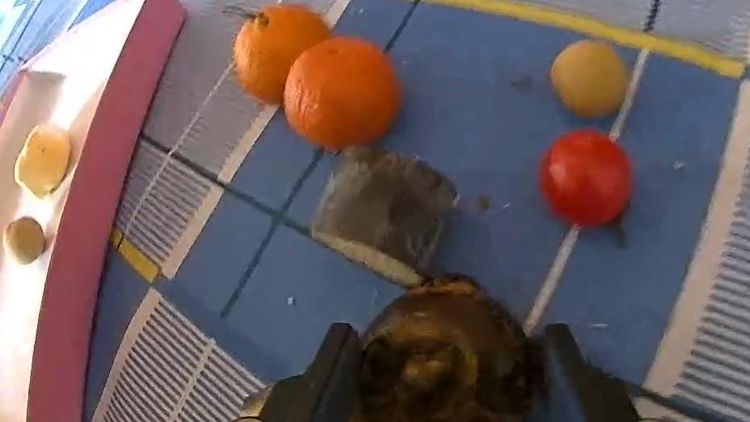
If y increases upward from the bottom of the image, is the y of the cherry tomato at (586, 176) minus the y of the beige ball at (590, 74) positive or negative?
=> negative
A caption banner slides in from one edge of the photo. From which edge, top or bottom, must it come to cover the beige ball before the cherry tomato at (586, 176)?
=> top
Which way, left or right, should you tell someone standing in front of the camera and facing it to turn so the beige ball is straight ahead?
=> left
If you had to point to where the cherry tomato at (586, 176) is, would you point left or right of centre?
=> right
